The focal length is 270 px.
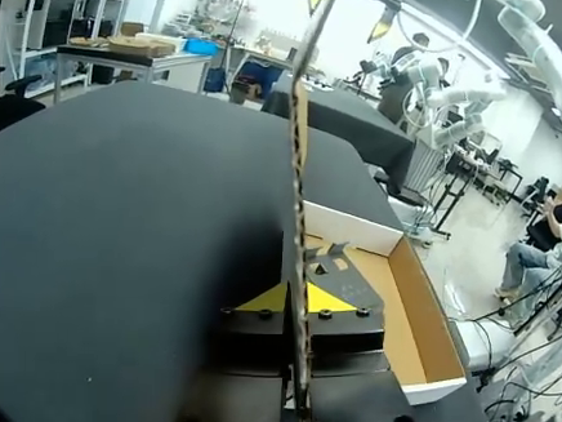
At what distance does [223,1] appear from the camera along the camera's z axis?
356.2cm

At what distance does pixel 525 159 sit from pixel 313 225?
6287mm

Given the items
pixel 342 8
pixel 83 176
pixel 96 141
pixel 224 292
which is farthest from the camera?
pixel 342 8

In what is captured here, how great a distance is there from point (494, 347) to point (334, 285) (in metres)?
1.131

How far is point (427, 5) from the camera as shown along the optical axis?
9.990 feet

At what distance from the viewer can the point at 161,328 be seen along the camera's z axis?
0.561 ft

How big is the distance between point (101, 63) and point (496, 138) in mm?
6652

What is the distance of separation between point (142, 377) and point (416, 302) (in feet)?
0.777

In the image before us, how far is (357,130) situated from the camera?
1159mm

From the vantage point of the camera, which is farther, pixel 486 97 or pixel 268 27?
pixel 268 27

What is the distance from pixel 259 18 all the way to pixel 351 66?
5.866ft

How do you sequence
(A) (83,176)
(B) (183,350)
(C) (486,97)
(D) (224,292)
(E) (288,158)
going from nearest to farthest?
(B) (183,350)
(D) (224,292)
(A) (83,176)
(E) (288,158)
(C) (486,97)

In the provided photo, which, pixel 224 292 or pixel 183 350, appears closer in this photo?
pixel 183 350

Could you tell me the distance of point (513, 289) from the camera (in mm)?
1341

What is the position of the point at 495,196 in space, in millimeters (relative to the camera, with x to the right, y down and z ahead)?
(4231, -186, 4146)

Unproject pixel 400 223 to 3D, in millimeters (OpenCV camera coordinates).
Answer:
(194, 24, 415)

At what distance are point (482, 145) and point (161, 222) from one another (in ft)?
21.677

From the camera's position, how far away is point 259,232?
295mm

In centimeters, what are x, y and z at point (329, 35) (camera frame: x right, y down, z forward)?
(78.2, -290.2, 378.0)

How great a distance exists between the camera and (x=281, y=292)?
10.1 centimetres

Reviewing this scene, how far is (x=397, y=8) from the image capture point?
29.5cm

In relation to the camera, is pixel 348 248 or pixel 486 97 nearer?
pixel 348 248

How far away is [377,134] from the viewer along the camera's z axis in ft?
3.831
